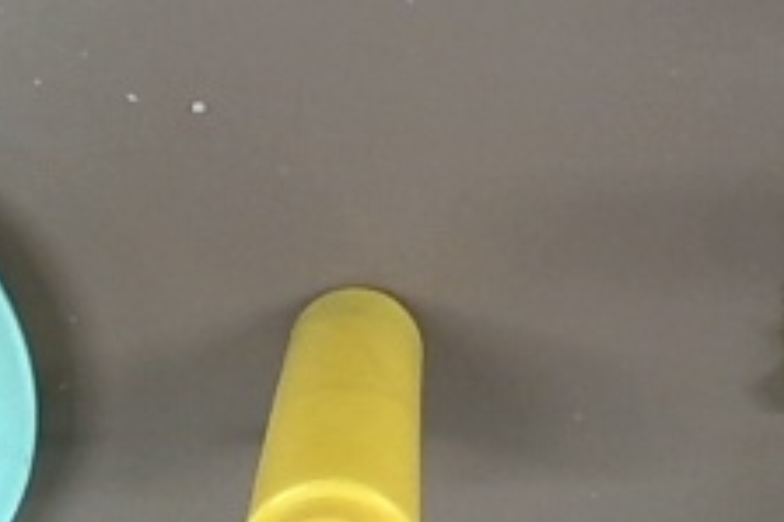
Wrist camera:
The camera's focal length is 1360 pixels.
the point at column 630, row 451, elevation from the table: 0 millimeters
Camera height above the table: 447 millimeters
